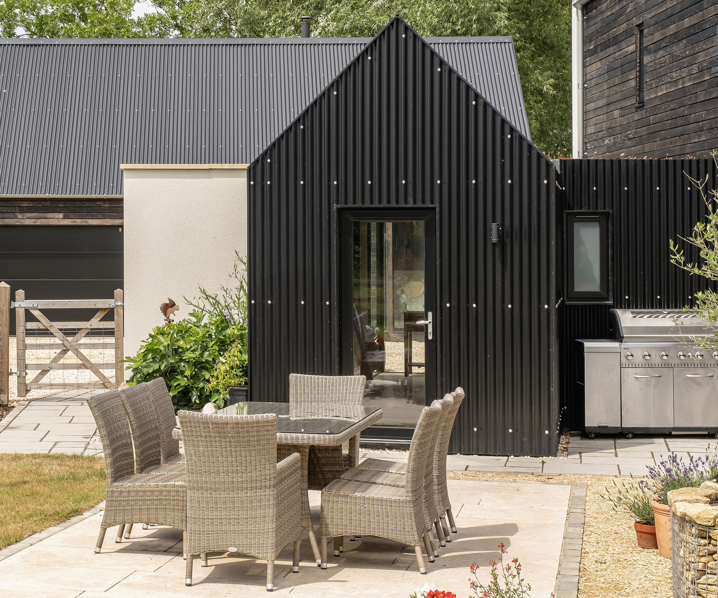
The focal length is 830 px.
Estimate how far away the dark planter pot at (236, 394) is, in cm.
893.8
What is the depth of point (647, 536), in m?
5.33
